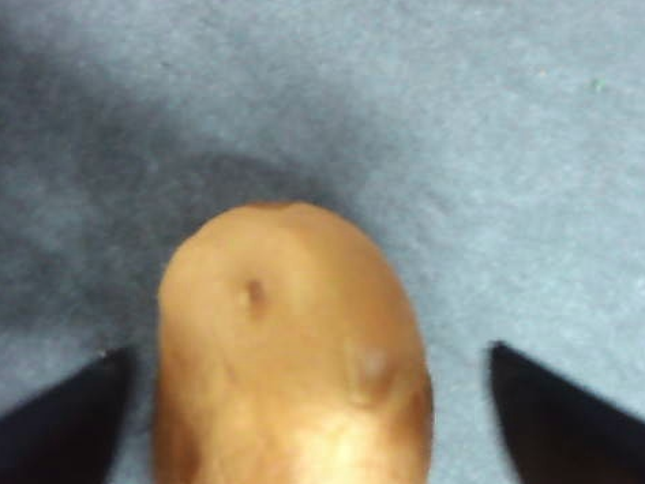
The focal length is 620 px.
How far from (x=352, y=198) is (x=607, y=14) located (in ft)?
0.27

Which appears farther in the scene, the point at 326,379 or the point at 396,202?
the point at 396,202

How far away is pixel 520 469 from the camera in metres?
0.12

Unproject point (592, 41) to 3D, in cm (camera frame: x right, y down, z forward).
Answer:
(7.0, -5.2, 16.3)

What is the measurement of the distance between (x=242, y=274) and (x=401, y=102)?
6.9 centimetres

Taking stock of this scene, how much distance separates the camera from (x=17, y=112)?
140 mm

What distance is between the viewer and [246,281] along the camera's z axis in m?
0.11

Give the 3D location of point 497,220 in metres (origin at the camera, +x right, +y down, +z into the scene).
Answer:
(0.046, -0.006, 0.165)

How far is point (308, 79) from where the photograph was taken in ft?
0.50

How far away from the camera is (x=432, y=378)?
0.17m

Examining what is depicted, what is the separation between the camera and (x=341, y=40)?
0.498ft

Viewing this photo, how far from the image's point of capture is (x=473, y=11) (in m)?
0.16

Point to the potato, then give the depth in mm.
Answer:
[293,389], 106 mm

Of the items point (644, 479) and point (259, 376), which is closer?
point (644, 479)

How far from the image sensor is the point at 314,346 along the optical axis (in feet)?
0.35

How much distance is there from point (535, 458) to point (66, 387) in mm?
85

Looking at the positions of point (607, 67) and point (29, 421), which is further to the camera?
point (607, 67)

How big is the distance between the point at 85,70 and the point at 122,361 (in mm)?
68
